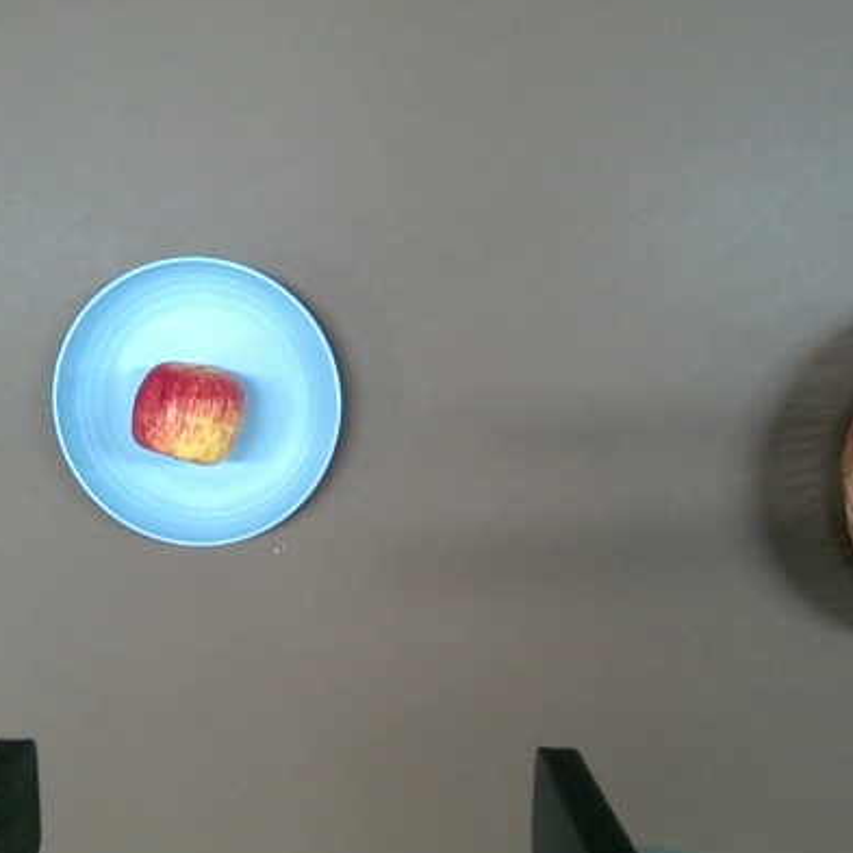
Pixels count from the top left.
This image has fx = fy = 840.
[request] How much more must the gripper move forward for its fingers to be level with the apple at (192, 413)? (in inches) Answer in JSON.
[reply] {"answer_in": 14.7}
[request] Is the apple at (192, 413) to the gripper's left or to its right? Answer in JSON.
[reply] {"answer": "left"}
